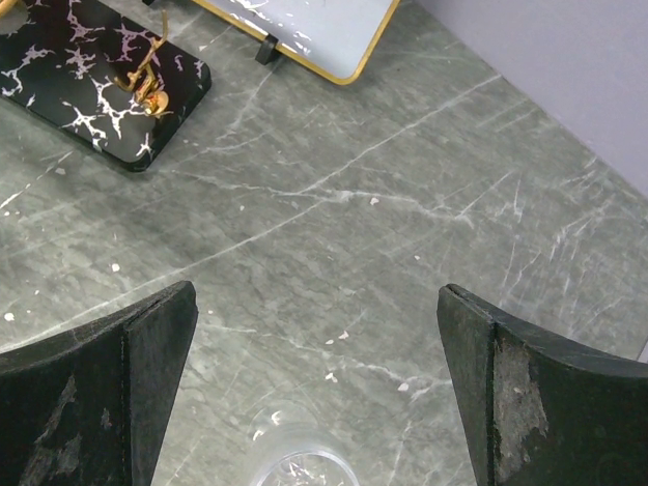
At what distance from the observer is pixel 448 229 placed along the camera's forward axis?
1.471 ft

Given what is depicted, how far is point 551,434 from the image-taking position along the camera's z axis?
7.6 centimetres

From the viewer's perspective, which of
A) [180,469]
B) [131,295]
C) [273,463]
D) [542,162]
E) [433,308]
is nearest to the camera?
[273,463]

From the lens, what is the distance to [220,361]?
379 millimetres

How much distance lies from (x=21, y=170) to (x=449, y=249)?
0.437 meters

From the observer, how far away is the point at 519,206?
0.471 meters

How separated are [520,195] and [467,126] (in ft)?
0.340

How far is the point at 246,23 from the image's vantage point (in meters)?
0.439

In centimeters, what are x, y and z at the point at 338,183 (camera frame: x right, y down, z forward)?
(1.6, -6.4, 44.1)

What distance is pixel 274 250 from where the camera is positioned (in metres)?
0.412

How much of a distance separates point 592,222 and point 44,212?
597 mm

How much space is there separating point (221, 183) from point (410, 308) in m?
0.233

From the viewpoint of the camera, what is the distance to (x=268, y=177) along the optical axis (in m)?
0.430

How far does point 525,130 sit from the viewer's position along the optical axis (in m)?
0.499

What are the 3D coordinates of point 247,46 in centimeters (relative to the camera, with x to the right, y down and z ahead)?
(-8.8, -22.6, 46.5)

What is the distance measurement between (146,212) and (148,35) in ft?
0.625

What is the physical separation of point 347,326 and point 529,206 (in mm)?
261

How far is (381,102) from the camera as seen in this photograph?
475 millimetres

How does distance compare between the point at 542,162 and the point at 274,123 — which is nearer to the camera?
the point at 274,123

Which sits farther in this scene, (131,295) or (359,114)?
(359,114)

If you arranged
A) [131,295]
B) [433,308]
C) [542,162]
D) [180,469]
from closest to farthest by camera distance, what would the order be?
[180,469] → [131,295] → [433,308] → [542,162]

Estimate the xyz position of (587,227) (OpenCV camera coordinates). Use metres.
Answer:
(0.316, -0.019, 0.479)
